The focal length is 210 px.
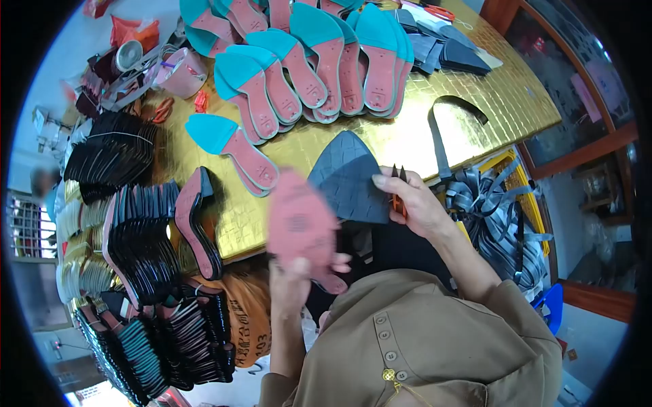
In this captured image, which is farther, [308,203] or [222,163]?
[222,163]

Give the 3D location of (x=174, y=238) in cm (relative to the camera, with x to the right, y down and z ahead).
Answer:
(-39.6, 7.6, 43.5)

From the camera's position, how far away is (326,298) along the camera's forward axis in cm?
46.7

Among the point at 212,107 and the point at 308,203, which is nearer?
the point at 308,203

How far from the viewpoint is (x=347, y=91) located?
32.7 centimetres

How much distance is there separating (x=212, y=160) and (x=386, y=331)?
47.9 cm

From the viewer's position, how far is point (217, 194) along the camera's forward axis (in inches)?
16.35

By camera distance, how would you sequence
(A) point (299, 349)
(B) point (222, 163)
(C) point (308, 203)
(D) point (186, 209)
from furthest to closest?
(B) point (222, 163) → (D) point (186, 209) → (A) point (299, 349) → (C) point (308, 203)

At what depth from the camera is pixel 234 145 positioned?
395 mm

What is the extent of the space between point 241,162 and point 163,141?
0.368 meters

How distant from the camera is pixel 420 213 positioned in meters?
0.243

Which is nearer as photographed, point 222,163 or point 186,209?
point 186,209

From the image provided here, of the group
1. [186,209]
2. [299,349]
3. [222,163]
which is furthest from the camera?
[222,163]

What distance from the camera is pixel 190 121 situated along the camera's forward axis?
0.362 meters

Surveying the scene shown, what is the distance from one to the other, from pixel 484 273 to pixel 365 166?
255 mm

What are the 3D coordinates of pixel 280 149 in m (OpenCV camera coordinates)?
(-0.092, -0.120, 0.399)

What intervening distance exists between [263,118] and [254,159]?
8.8 cm

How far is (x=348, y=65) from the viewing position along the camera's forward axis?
1.035 ft

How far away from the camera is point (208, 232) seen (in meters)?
0.420

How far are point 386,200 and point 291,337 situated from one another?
25.9 cm

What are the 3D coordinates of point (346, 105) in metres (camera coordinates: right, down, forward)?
(0.034, -0.184, 0.339)

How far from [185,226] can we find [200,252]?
2.55 inches

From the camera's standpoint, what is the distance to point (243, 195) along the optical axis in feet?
1.323
